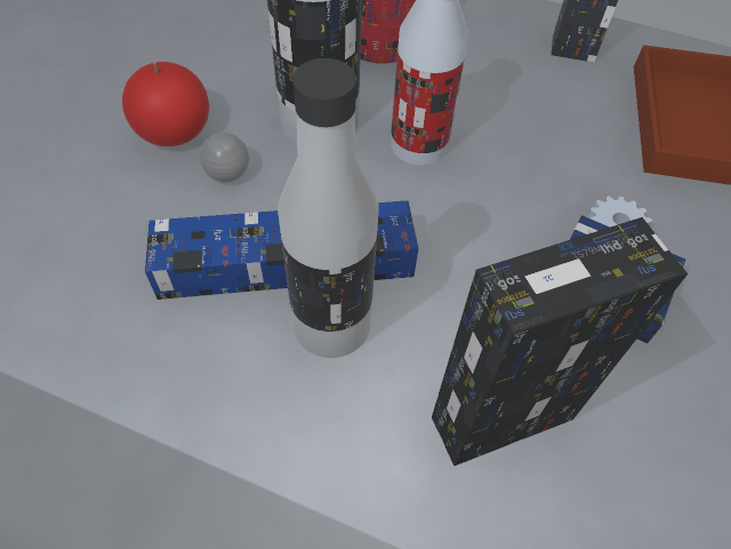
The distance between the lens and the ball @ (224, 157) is 53.9 cm.
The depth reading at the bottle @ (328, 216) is 35.1 cm.
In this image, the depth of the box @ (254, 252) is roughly 48.0 cm.
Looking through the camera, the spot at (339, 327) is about 44.1 cm away.
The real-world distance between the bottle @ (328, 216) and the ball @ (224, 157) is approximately 22.2 cm.
